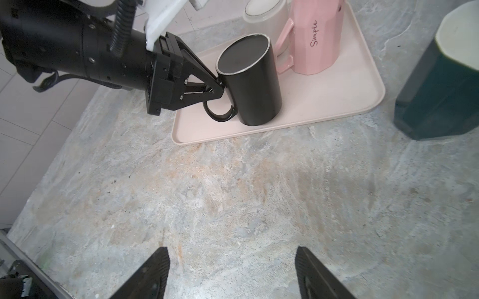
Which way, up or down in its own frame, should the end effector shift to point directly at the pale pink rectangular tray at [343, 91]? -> up
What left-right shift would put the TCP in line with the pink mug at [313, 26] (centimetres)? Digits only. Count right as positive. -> 12.0
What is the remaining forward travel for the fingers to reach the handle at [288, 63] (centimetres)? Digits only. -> 30.5
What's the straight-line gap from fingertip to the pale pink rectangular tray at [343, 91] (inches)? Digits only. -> 11.9
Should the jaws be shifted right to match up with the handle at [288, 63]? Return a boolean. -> True
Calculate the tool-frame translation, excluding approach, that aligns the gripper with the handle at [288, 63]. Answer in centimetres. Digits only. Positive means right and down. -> 10.6, -9.6
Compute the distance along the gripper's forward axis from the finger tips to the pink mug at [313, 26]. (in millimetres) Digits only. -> 248
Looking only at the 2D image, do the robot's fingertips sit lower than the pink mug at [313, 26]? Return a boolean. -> True
